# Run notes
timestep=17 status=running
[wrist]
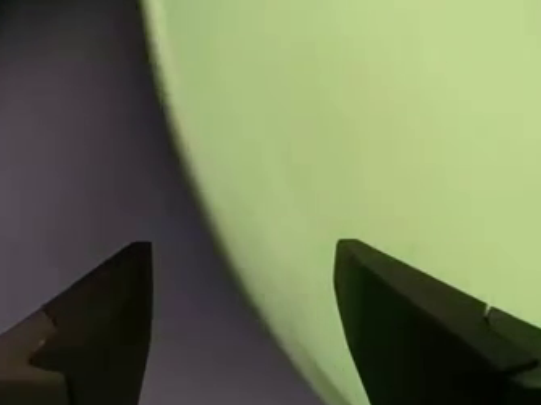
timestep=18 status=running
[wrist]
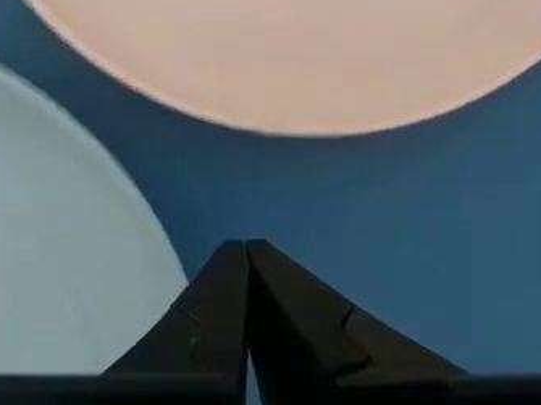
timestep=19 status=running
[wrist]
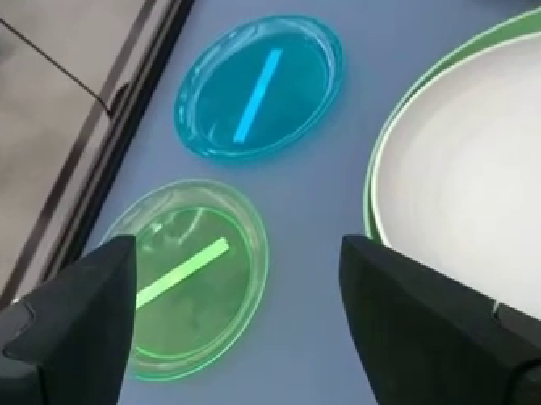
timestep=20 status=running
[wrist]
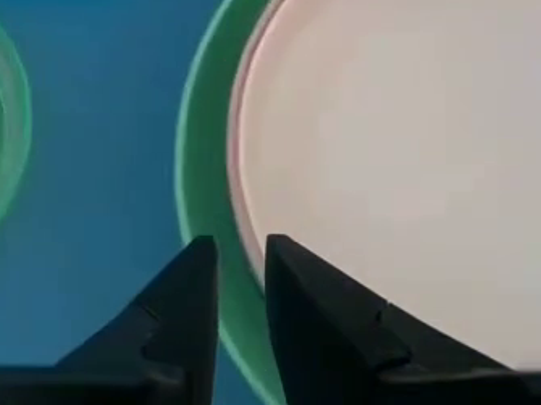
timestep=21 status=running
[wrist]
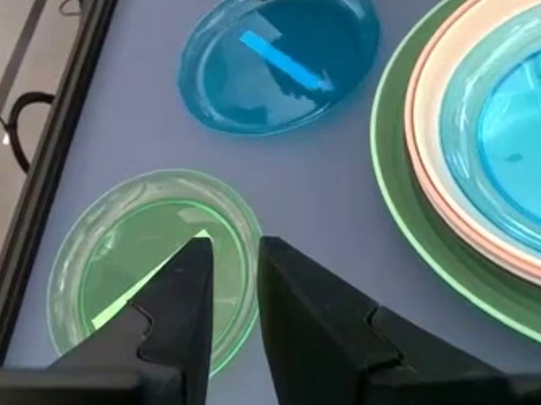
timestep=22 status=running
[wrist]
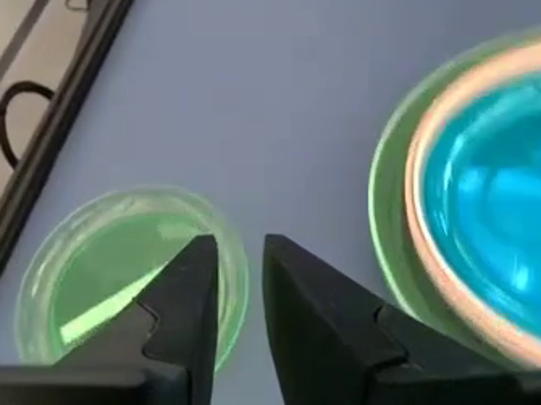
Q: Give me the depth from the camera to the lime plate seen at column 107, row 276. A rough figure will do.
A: around 14 in
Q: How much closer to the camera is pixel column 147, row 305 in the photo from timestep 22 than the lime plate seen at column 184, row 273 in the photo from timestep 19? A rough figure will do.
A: 13 in
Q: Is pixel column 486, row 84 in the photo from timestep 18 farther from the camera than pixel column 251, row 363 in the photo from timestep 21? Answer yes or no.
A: no
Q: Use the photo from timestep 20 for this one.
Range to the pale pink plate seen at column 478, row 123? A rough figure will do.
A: around 8 in
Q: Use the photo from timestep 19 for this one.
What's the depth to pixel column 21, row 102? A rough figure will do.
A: around 90 in
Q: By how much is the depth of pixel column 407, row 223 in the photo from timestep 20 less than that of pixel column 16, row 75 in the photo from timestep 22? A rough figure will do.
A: 64 in
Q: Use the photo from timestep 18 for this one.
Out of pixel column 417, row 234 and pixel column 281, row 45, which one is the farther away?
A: pixel column 417, row 234
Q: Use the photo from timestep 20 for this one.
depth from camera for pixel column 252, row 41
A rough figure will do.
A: around 8 in
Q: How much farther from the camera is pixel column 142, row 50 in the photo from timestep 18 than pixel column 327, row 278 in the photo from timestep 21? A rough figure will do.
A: 2 in
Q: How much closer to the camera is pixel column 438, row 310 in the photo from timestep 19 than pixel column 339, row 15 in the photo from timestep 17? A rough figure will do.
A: 3 in
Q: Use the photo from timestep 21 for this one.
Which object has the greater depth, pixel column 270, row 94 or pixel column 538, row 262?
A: pixel column 270, row 94
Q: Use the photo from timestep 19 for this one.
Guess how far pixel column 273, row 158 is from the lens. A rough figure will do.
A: around 17 in
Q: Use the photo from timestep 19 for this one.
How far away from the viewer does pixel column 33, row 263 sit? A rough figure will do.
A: around 69 in
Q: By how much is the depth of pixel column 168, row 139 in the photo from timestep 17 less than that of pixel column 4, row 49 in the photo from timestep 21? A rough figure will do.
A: 74 in
